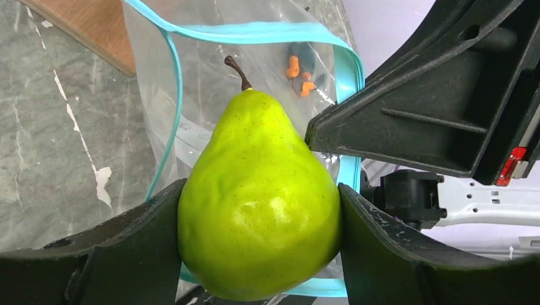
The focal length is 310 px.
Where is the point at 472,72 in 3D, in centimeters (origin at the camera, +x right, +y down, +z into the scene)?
(9.2, -3.6, 13.7)

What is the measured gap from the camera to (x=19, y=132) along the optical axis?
22.1 cm

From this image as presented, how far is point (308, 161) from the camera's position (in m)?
0.12

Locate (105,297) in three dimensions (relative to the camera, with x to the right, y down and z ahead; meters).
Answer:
(-0.036, 0.032, 0.069)

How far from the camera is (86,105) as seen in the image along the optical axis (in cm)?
25.6

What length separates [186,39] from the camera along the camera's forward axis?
13.50 inches

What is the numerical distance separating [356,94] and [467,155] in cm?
6.2

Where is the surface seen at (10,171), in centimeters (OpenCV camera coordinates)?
(-17.6, 1.3, 21.3)

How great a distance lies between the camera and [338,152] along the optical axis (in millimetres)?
144

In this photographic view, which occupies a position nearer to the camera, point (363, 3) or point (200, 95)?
point (200, 95)

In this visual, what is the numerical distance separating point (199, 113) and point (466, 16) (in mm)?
263

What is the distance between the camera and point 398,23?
2.076 ft

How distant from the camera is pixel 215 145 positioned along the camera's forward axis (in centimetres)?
12.6

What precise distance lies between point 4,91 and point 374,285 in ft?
0.87

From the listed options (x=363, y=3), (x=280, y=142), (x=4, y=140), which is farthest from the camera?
(x=363, y=3)

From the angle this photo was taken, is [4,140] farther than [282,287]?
Yes

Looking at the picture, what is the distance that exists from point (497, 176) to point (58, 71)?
0.983ft

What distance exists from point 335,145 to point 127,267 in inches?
3.86

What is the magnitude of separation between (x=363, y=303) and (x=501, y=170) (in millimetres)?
96

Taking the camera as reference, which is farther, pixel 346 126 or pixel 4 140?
pixel 4 140

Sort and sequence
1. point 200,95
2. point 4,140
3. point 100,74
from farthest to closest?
point 200,95
point 100,74
point 4,140

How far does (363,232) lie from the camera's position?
0.310ft

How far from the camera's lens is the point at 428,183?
40.6 cm
